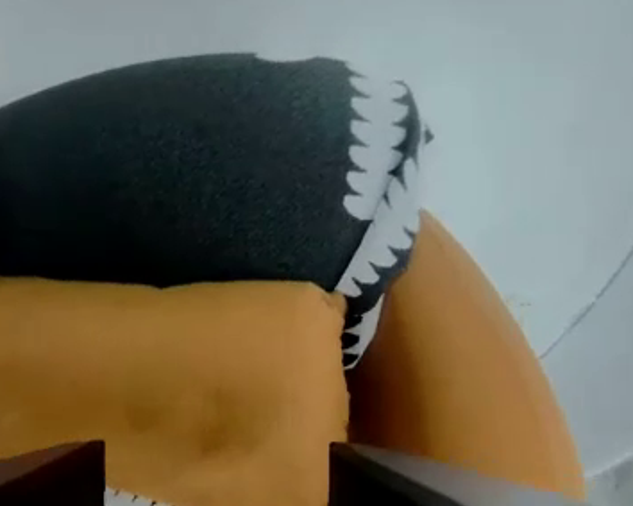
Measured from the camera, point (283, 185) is 21.0 cm away.
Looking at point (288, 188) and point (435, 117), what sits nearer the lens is point (288, 188).
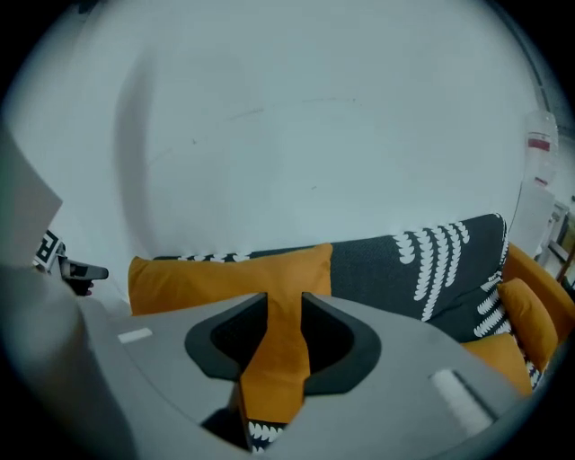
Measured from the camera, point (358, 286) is 26.5 cm away.
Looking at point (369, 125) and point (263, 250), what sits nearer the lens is point (369, 125).
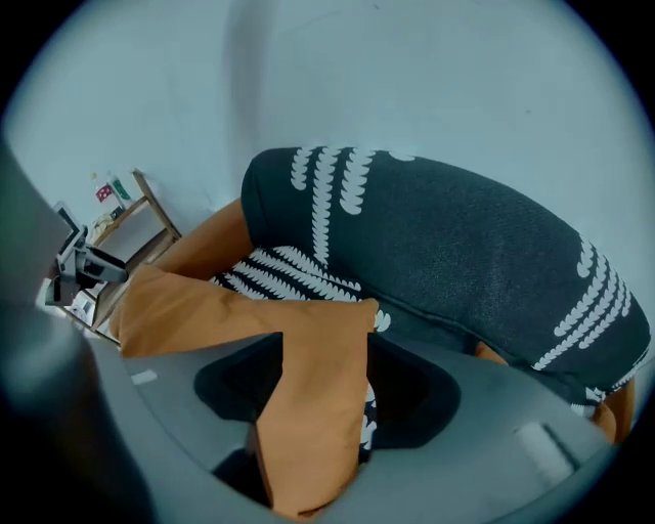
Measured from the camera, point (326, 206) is 30.3 cm away.
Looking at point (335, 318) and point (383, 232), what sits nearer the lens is point (335, 318).
